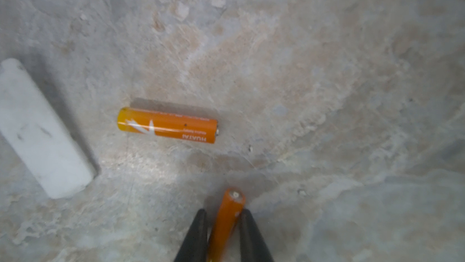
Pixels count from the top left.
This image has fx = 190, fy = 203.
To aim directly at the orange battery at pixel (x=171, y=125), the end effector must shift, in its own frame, up.
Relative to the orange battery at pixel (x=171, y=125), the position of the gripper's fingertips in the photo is lower.
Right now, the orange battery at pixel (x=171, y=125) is 5 cm from the gripper tips.
